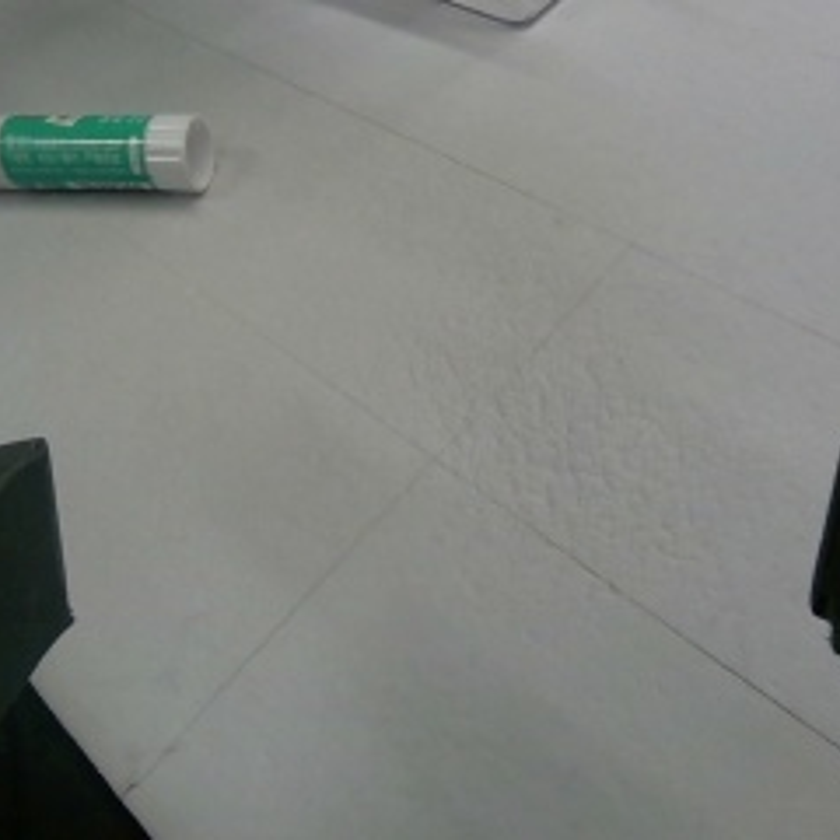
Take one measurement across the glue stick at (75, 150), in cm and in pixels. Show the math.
Actual span ~ 2.4 cm
Opposite edges: (75, 117), (75, 190)
Span in pixels = 190 - 117 = 73 px
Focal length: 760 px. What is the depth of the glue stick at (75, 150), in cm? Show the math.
Depth = focal length * actual span / span in pixels = 760 * 2.4 / 73 = 25.0 cm
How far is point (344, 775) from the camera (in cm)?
16.5
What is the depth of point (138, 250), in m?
0.258
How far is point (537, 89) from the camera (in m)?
0.271
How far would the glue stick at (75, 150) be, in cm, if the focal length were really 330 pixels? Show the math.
Depth = focal length * actual span / span in pixels = 330 * 2.4 / 73 = 10.8 cm
